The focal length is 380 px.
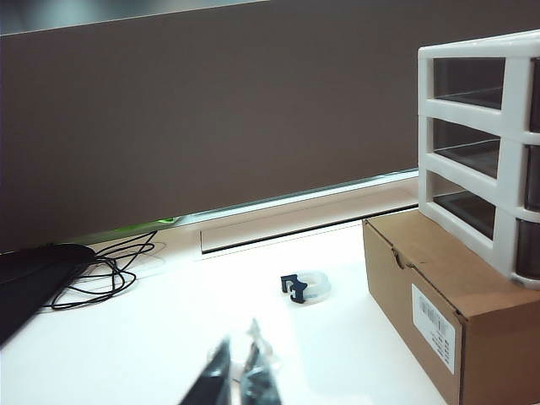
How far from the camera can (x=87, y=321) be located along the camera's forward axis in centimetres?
45.5

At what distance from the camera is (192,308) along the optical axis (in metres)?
0.451

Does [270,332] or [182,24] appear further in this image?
[182,24]

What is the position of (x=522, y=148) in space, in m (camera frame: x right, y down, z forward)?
(0.151, -0.034, 0.237)

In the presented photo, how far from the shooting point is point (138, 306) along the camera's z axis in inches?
18.50

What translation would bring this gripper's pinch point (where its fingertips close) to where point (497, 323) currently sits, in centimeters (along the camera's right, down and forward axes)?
(15.4, 4.1, 15.9)

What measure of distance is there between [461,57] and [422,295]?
0.596 ft

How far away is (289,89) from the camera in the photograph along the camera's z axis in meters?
0.646

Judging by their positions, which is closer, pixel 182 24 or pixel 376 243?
pixel 376 243

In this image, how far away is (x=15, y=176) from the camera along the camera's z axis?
2.028ft

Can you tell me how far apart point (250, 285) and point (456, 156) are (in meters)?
0.280

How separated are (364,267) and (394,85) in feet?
1.190

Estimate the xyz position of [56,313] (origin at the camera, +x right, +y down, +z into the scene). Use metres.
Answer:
(-0.274, 0.137, 0.480)

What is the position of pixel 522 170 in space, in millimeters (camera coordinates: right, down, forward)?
(154, -21, 242)

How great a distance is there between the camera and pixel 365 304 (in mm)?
414

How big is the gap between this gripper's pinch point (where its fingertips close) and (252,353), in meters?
0.276

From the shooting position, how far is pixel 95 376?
0.367m

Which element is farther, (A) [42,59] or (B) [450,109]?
(A) [42,59]

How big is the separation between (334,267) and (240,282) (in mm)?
123

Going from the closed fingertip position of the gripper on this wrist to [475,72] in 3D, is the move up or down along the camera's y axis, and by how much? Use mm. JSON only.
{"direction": "up", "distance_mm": 137}

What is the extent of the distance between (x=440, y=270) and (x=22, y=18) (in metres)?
0.791

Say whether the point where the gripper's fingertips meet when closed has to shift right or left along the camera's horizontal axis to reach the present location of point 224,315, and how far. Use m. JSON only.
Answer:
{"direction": "left", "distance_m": 0.050}

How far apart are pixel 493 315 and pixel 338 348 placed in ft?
0.489

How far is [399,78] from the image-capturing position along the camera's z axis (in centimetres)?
67.5

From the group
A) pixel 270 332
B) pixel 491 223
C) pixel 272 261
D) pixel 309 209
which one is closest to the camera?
pixel 491 223

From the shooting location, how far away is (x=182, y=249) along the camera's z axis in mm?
605

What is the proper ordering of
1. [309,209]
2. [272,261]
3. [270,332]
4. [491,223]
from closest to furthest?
[491,223] < [270,332] < [272,261] < [309,209]
